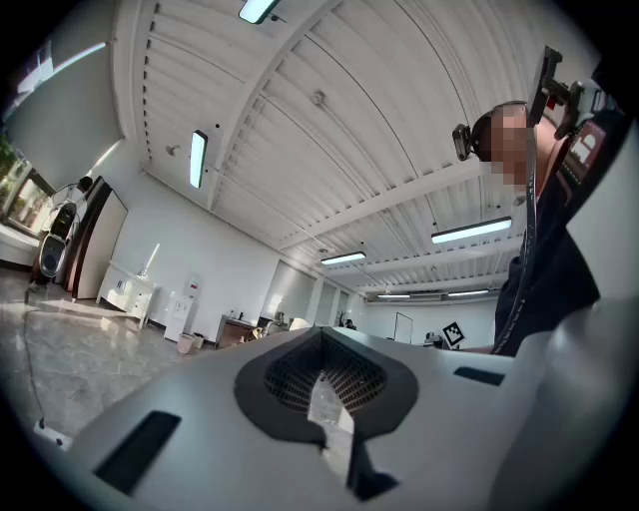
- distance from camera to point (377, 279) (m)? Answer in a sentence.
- The z-distance from the camera to point (377, 279) is 4.84 m.
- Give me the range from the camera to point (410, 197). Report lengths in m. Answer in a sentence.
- The z-distance from the camera to point (410, 197) is 1.60 m.
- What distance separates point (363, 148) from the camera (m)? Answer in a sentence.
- The z-distance from the camera to point (363, 148) is 1.42 m.
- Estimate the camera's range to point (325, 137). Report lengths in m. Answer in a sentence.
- The z-distance from the camera to point (325, 137) is 1.41 m.
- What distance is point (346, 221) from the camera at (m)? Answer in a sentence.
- The depth at point (346, 221) is 2.33 m.
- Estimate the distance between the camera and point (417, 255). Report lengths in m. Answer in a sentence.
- Point (417, 255) lies at roughly 3.02 m from the camera.
